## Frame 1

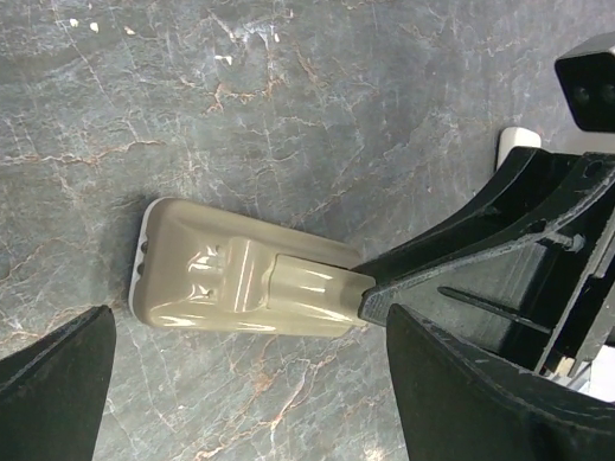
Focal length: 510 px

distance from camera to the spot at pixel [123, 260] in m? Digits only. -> 0.187
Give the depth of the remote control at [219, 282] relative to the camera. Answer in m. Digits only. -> 0.195
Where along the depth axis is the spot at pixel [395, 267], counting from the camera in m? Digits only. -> 0.245
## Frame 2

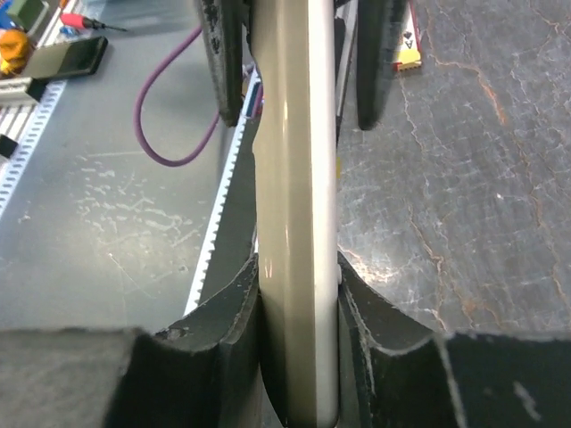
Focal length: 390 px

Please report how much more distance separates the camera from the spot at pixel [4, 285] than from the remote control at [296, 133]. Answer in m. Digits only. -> 0.401
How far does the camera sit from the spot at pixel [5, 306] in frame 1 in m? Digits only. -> 0.155
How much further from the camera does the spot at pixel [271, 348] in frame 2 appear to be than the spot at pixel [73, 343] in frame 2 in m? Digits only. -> 0.067
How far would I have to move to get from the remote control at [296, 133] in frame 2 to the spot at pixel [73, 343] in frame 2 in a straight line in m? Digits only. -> 0.071
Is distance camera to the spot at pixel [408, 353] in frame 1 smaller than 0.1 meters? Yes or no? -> no
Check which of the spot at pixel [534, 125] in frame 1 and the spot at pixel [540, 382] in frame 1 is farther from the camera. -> spot at pixel [534, 125] in frame 1
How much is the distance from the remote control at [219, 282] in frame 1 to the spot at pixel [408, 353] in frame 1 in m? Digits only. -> 0.081
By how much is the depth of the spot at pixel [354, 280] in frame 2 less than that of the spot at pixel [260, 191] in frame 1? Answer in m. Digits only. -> 0.128
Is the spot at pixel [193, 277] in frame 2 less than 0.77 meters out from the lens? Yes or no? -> yes
